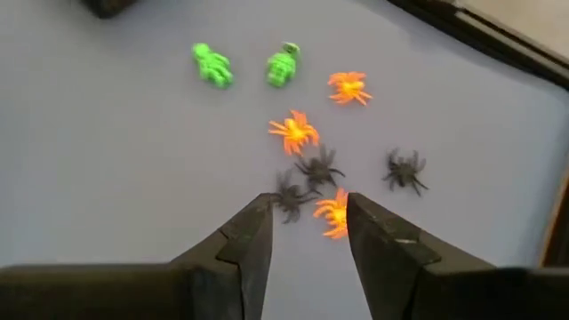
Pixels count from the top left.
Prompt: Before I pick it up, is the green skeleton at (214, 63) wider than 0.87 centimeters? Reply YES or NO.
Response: YES

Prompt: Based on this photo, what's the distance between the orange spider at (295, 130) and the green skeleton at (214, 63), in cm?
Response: around 7.4 centimeters

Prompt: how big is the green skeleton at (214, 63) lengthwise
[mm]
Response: around 36 millimeters

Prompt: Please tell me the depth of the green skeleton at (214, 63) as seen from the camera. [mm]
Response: around 204 millimeters

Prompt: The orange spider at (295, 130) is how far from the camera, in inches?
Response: around 7.9 inches

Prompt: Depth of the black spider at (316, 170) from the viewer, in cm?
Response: around 19.3 centimeters

